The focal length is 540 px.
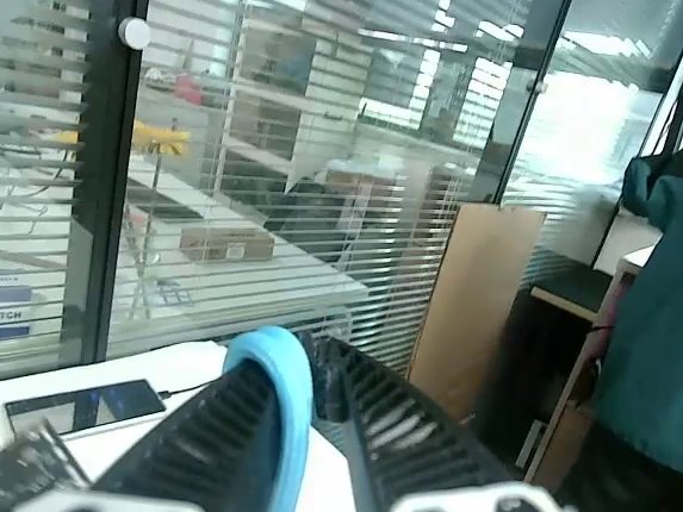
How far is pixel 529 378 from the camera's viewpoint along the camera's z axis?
6.290ft

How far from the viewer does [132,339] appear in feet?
2.68

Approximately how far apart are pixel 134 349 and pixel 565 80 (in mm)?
1207

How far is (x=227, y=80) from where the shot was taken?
2.494 feet

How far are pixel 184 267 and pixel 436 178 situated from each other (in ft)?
2.00

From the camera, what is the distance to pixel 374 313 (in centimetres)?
122.7

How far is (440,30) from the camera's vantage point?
1.02m

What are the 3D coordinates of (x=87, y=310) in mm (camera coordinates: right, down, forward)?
(-342, 73, 727)

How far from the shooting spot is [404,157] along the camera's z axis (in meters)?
1.09

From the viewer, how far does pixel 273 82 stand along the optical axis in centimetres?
81.2

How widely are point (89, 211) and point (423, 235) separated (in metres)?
0.75

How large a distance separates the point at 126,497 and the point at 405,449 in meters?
0.04

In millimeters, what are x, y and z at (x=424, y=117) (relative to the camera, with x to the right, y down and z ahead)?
(168, -279, 1088)

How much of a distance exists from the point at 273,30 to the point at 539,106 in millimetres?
824

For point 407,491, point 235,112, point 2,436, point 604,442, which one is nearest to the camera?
point 407,491

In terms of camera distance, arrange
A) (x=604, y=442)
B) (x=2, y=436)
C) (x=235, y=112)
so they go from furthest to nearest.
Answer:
(x=604, y=442)
(x=235, y=112)
(x=2, y=436)

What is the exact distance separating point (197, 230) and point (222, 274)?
0.10 metres

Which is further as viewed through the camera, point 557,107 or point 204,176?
point 557,107

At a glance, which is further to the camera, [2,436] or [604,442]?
[604,442]

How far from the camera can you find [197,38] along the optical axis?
2.322 feet

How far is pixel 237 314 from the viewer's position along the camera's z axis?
94.1 cm

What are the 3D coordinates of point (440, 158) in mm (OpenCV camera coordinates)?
(216, -212, 1174)

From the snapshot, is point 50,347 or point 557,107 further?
point 557,107
